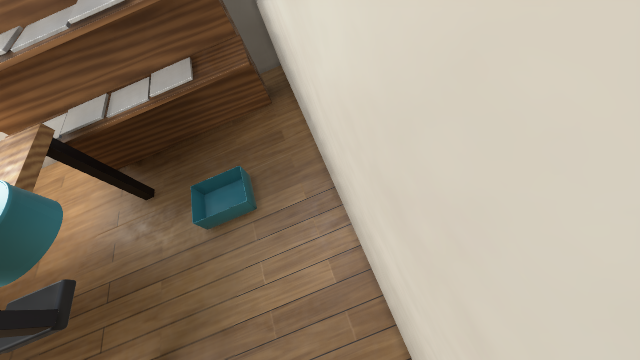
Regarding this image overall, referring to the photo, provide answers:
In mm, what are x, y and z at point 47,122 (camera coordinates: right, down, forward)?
(-1680, -354, 1421)

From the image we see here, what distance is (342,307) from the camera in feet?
3.729

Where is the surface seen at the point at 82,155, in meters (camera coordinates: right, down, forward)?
(-1.368, -0.141, 1.327)

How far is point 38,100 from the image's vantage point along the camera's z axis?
4.526 ft

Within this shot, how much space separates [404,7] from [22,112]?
7.521 ft

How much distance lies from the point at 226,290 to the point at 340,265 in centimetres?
66.0

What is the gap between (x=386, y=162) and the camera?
0.566 ft

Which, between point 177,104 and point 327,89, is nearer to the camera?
point 327,89

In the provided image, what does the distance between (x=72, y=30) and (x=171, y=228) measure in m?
1.132

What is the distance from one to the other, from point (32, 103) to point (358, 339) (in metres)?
2.268

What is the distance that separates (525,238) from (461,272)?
0.065 meters

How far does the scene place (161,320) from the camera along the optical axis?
129.5cm

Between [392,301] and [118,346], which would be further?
[118,346]

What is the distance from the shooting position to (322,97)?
36.2cm

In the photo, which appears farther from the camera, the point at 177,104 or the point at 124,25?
the point at 177,104

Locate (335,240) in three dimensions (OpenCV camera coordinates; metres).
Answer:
(0.087, 0.340, 1.297)

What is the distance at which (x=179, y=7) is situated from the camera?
1.251m

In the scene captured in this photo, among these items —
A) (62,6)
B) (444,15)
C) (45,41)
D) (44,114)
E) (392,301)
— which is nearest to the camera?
(444,15)

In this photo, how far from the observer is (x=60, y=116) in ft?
4.662

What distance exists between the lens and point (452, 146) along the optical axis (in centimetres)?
8.4

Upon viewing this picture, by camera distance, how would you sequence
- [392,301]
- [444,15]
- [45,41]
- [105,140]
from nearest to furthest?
[444,15] < [392,301] < [45,41] < [105,140]

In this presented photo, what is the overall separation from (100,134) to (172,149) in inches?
17.61

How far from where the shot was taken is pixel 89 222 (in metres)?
1.755
